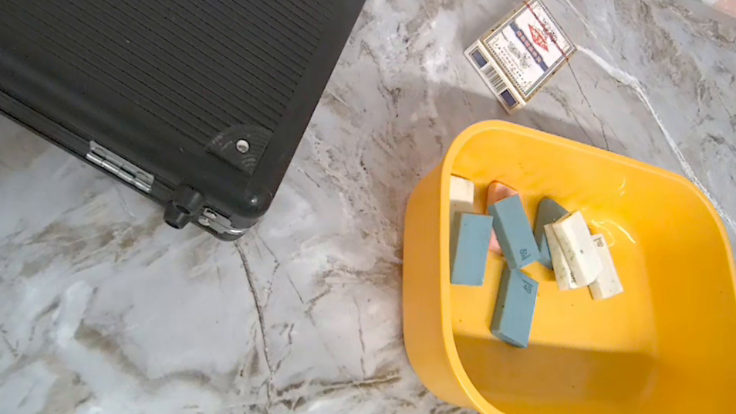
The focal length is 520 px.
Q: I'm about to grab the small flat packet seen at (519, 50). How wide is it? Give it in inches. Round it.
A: 2
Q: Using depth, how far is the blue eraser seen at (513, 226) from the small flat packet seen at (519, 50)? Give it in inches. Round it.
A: 6
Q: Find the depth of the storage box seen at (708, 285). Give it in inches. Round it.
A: 15
